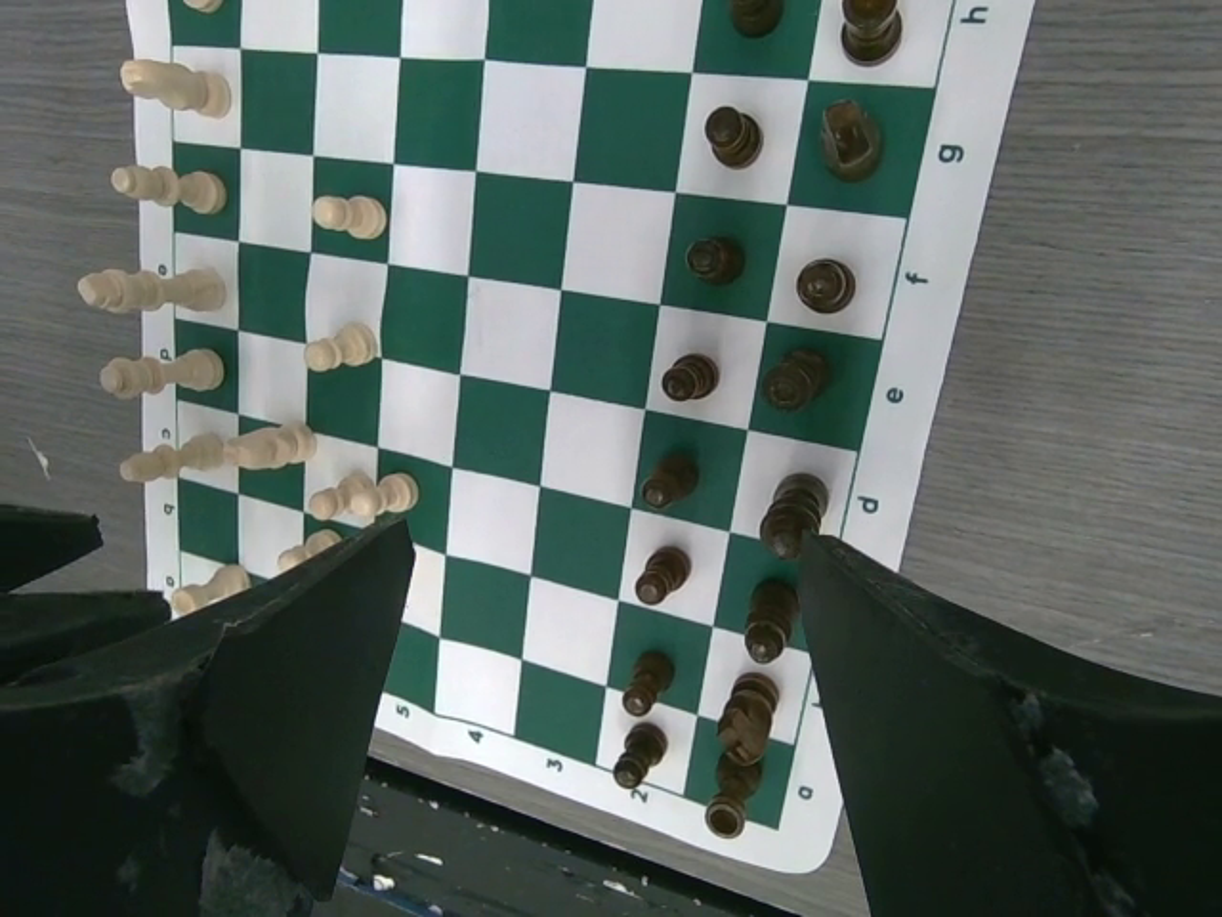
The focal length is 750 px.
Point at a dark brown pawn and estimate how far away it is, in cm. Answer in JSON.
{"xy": [655, 669], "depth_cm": 27.7}
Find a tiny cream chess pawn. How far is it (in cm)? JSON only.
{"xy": [201, 191], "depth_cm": 29.9}
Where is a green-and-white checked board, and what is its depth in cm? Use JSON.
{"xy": [524, 134], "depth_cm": 26.0}
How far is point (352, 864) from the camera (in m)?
0.362
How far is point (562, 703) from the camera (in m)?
0.301
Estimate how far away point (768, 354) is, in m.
0.248
